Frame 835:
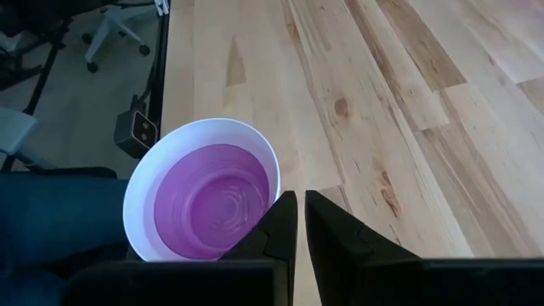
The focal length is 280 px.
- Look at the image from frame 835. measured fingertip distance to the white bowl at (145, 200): 9.0 inches
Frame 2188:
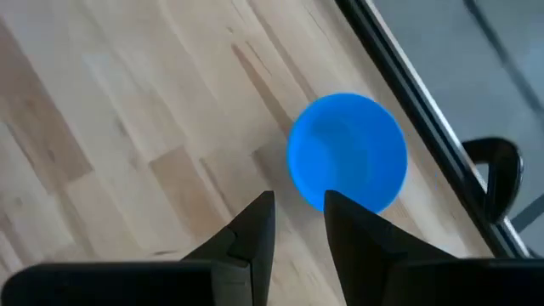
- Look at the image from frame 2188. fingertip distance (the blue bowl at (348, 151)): 8.4 inches
